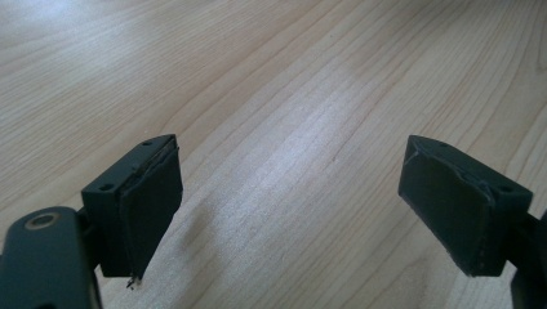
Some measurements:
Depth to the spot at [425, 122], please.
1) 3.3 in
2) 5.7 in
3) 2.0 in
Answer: 2)
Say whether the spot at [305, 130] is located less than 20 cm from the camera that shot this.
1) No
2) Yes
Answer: 2)
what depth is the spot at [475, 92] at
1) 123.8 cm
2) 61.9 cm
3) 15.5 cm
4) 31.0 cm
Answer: 3)
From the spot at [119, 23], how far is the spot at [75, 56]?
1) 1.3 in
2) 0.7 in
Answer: 1)
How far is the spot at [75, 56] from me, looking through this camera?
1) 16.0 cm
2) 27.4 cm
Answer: 1)
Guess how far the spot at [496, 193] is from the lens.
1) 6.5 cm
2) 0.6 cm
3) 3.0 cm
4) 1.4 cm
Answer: 1)
